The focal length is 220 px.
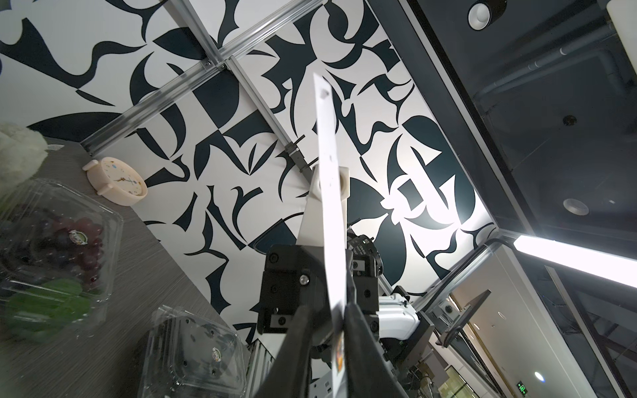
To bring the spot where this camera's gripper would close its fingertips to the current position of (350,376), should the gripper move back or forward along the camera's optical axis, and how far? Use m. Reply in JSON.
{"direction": "back", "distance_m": 0.036}

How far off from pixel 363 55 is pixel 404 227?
57.6cm

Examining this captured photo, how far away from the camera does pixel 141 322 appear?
0.432 metres

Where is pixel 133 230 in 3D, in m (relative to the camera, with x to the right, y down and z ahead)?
(-0.479, 0.091, 0.556)

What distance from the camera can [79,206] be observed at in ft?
1.192

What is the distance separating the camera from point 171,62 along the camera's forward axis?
60.0 centimetres

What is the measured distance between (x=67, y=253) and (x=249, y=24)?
0.669 meters

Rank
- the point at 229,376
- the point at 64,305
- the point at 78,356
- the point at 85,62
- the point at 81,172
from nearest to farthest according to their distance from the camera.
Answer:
the point at 64,305 → the point at 78,356 → the point at 229,376 → the point at 85,62 → the point at 81,172

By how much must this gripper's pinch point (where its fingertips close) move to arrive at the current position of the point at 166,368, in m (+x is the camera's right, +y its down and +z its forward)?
(-0.240, 0.202, 0.242)

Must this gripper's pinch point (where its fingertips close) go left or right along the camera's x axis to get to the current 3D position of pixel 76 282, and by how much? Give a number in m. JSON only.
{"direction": "left", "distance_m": 0.326}

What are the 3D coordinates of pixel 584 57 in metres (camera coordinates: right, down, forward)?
(1.620, -0.783, 1.379)

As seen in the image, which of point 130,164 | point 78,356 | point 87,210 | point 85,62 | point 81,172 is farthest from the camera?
point 130,164

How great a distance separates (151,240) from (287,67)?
620 millimetres

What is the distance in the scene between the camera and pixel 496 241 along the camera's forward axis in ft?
2.715

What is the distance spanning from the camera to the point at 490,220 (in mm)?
852

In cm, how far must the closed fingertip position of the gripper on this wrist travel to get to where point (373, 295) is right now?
10.8

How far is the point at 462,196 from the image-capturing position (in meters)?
0.828

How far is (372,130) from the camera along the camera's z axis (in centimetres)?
76.9

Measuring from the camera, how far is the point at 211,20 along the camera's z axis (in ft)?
1.852

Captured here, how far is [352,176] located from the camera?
2.507 ft

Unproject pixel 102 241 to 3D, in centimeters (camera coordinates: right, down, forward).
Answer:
(-36.2, 7.6, 36.2)

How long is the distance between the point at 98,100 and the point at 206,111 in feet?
0.789

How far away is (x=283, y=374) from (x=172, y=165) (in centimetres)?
78.1

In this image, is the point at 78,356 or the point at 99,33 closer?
the point at 78,356

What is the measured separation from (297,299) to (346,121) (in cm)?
66.6

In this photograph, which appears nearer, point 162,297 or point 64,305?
point 64,305

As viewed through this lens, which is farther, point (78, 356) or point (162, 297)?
point (162, 297)
